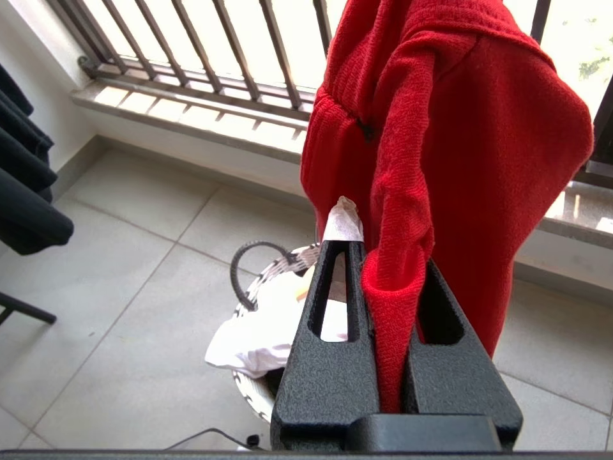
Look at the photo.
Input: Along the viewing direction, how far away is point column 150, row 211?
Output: I'd estimate 1447 mm.
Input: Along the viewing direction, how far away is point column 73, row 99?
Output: I'd estimate 1465 mm.
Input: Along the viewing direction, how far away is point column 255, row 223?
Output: I'd estimate 1293 mm.
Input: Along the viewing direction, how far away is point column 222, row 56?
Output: I'd estimate 1125 mm.
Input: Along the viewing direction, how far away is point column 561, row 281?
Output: I'd estimate 901 mm.
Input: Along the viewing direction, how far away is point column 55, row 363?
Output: I'd estimate 1193 mm.
